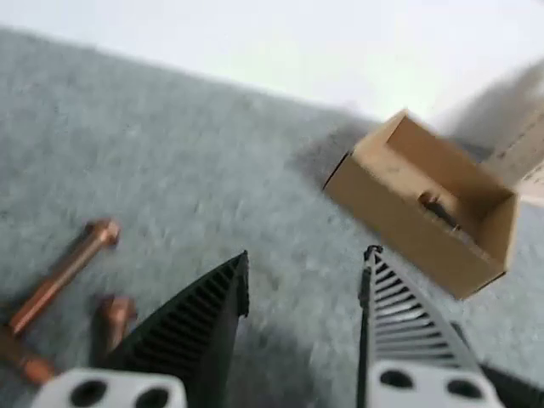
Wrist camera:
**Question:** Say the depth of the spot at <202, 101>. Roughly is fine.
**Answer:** 37 centimeters

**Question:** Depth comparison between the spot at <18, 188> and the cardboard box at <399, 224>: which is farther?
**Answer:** the cardboard box at <399, 224>

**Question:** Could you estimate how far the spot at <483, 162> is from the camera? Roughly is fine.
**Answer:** 54 centimeters

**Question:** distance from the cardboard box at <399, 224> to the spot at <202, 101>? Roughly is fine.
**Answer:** 22 centimeters

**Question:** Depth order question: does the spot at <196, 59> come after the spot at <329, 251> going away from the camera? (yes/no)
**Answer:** yes

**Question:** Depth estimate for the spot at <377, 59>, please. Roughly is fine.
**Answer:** 43 centimeters

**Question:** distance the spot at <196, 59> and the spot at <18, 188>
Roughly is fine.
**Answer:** 22 centimeters

